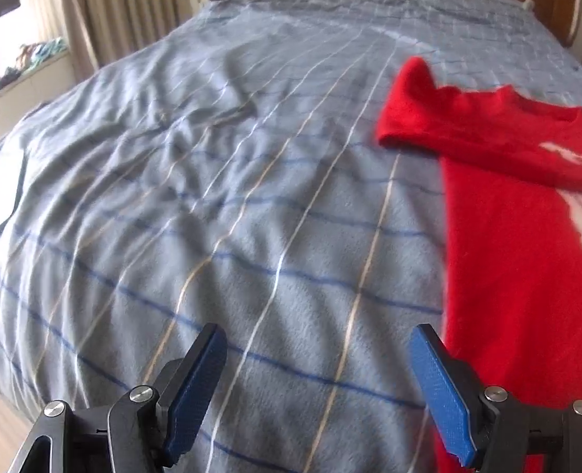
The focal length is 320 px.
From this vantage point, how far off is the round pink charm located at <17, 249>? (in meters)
Not in view.

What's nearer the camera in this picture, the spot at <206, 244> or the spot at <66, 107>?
spot at <206, 244>

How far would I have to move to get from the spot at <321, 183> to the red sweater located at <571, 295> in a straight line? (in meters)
0.19

